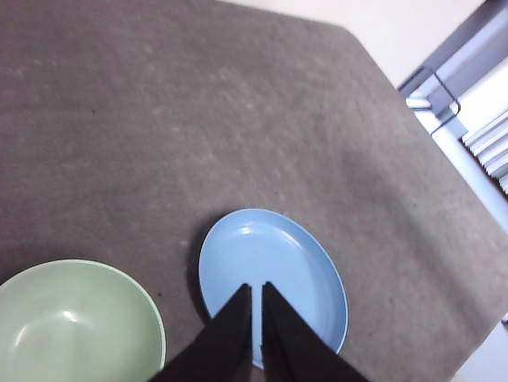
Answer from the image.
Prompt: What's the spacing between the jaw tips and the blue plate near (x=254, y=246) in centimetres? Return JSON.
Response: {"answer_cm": 39.4}

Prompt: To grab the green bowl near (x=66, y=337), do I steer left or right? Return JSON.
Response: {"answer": "left"}

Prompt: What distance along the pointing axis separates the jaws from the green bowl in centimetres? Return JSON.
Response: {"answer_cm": 18.4}

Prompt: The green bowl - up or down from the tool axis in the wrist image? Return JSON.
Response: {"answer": "down"}

